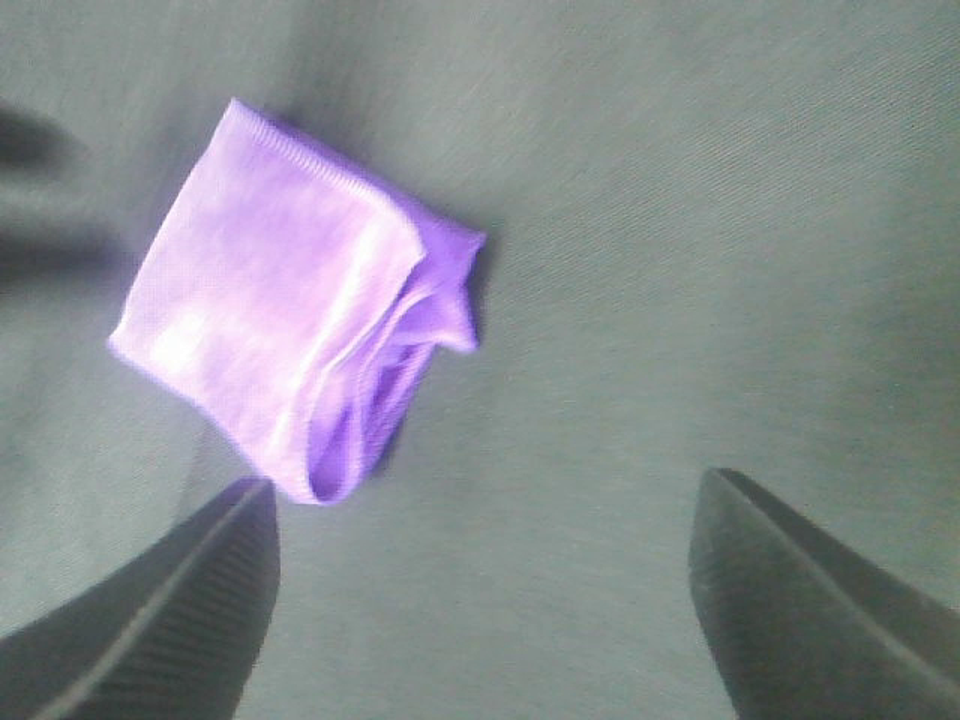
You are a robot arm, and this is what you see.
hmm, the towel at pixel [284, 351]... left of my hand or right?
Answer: left
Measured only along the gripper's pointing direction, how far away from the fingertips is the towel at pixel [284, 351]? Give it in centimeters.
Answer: 24.9 centimeters
